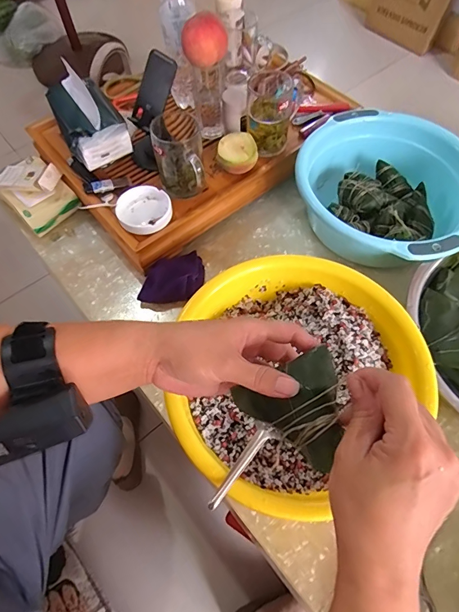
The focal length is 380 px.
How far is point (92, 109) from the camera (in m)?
0.603
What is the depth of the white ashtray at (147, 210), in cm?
61.6
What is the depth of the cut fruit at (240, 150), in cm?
64.8
